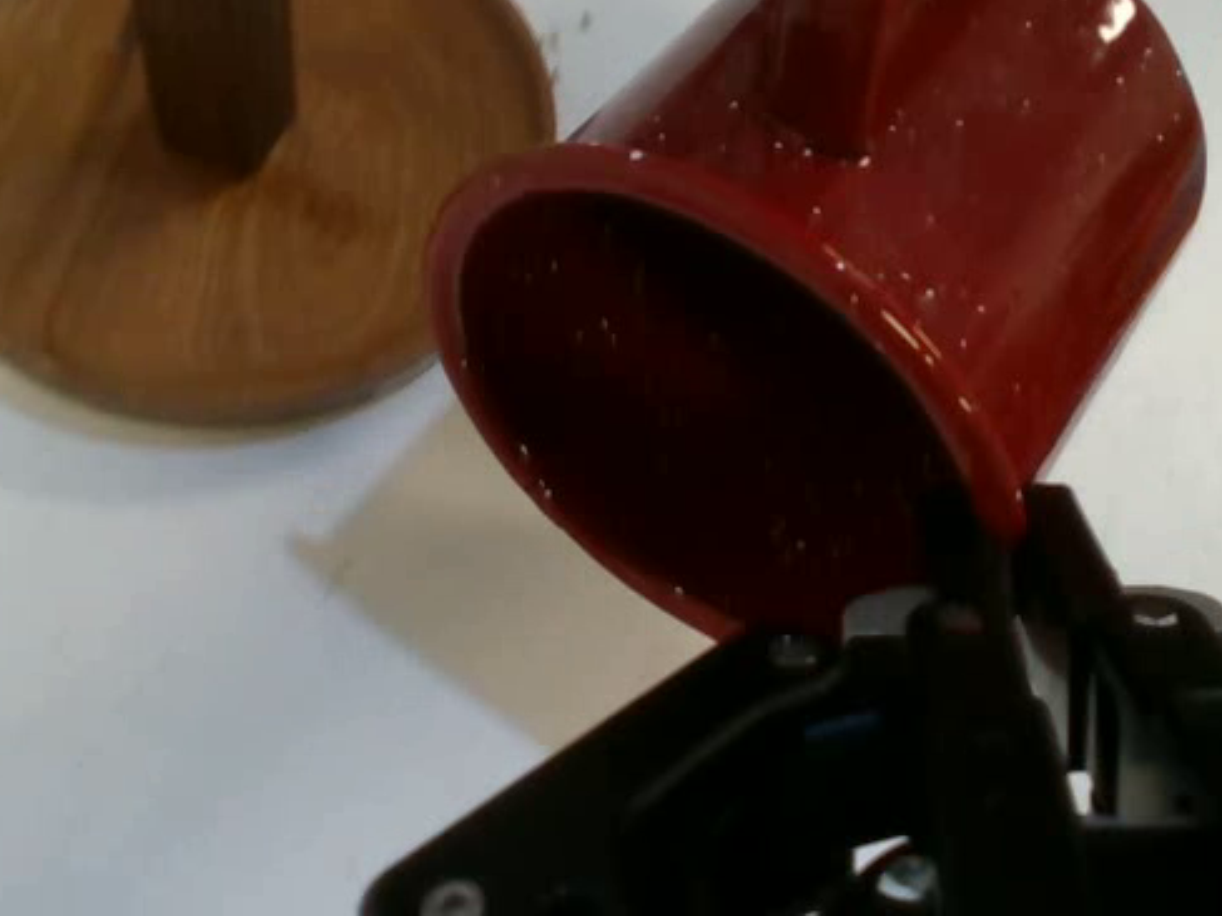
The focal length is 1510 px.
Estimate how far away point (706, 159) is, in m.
0.164
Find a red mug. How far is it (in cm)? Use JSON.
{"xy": [821, 282], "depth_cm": 16.1}
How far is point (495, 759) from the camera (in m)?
0.299
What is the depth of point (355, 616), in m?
0.308
